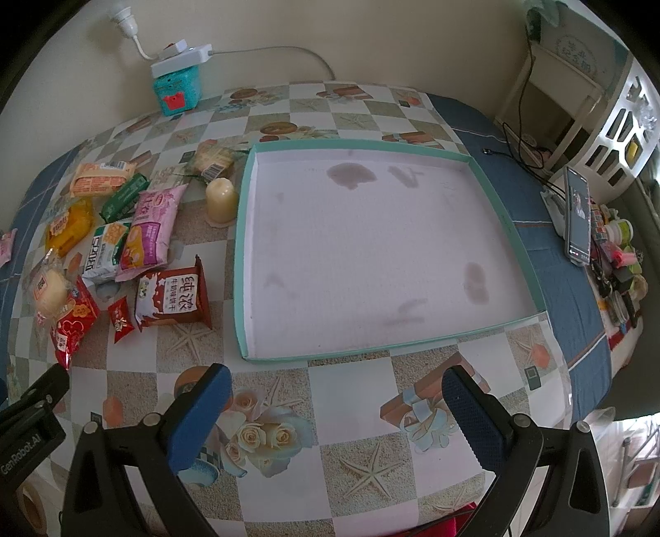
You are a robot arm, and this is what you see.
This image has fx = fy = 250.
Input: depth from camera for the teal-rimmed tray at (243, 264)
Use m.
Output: 0.198 m
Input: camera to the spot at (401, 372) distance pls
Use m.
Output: 0.196 m
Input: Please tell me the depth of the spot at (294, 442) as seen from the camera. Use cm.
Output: 16.6 cm
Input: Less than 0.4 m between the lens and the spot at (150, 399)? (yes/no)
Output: Yes
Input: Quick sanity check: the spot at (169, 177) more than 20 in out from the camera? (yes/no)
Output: No
